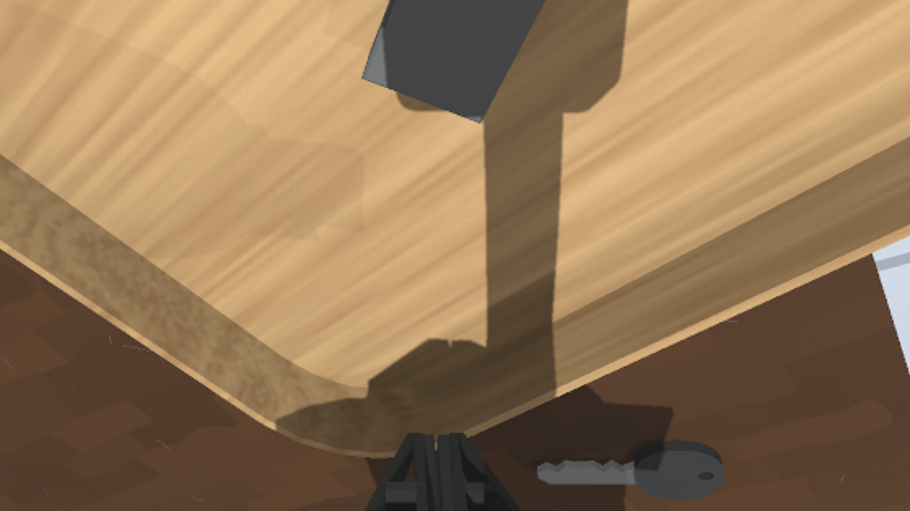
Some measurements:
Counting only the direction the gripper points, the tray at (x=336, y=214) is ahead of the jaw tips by two inches.
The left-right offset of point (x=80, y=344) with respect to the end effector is four inches to the left.
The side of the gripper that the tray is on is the left.
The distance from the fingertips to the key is four inches.
